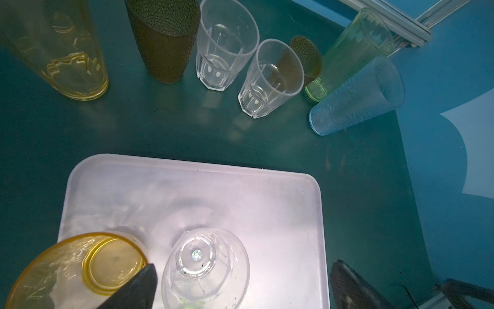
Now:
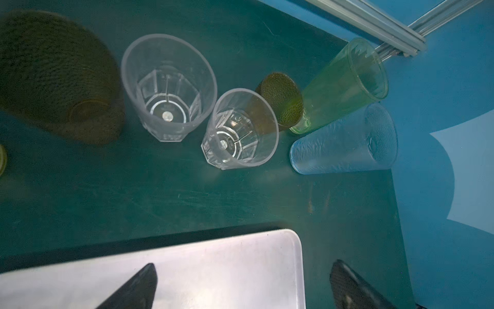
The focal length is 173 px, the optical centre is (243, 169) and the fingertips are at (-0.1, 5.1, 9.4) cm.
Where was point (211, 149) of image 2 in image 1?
[250, 92]
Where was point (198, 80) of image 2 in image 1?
[242, 36]
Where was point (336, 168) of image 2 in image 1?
[352, 116]
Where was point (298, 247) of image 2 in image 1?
[317, 194]
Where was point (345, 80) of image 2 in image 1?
[358, 39]
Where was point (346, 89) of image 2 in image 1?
[359, 48]
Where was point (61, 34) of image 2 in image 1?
out of view
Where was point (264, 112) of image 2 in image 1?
[292, 63]
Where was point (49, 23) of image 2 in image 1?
out of view
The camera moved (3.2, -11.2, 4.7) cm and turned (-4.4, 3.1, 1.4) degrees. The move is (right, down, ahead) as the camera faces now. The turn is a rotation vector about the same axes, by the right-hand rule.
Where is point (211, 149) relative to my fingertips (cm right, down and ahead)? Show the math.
Same point in image 1: (250, 92)
Lens distortion: small
Corrected for the turn = (250, 92) rotated by (4.4, -3.1, -1.4) degrees = (239, 75)
Disparity in y = 75 - 149 = -74 px
Pixels from centre = 75 - 169 = -94 px
Depth = (focal length · move down - pixels from centre · move ahead) / disparity = (173 · (-11.2) - (-94) · 4.7) / (-74) = (-1937.6 - (-441.8)) / (-74) = -1495.8 / (-74) = 20.2 cm
Right of the camera ≈ -3.8 cm
Down from the camera ≈ -2.1 cm
Offset = (right, down, depth) - fingertips = (-3.8, -2.1, 20.2) - (-0.1, 5.1, 9.4) = (-3.7, -7.2, 10.8) cm
Between the fingers? no
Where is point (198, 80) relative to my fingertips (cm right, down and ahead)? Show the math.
Same point in image 1: (242, 36)
Lens distortion: small, but non-square pixels can throw off triangulation
Estimated depth ≈ 19.9 cm
Right of the camera ≈ -5.2 cm
Down from the camera ≈ -9.5 cm
Offset = (right, down, depth) - fingertips = (-5.2, -9.5, 19.9) - (-0.1, 5.1, 9.4) = (-5.1, -14.6, 10.5) cm
Between the fingers? no
